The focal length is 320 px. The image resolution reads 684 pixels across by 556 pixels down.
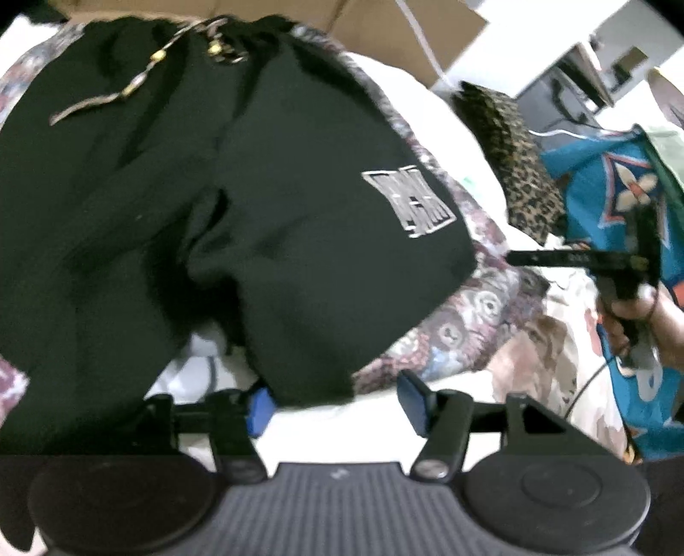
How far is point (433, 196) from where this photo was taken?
30.3 centimetres

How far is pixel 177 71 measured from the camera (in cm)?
19.9

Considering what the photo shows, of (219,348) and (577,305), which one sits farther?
(577,305)

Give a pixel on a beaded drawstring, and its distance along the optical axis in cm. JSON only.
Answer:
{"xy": [141, 77], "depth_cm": 18.8}

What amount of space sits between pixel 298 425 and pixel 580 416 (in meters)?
0.407

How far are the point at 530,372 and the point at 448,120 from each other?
431mm

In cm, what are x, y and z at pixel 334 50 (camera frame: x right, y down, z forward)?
(-0.9, -33.5, 32.8)

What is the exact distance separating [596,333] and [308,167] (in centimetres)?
57.9

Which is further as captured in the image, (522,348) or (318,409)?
(522,348)

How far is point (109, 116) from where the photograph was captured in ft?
0.550

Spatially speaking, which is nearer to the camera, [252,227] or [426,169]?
[252,227]

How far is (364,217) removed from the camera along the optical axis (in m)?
0.235

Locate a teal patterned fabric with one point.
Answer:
(607, 205)

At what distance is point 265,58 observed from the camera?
0.267 metres

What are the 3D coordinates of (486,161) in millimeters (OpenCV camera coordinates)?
(257, -241, 475)

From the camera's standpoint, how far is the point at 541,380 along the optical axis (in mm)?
301

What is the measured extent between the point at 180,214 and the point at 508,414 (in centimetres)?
19.0

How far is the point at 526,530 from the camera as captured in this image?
35 millimetres

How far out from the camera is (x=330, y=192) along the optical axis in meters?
0.231
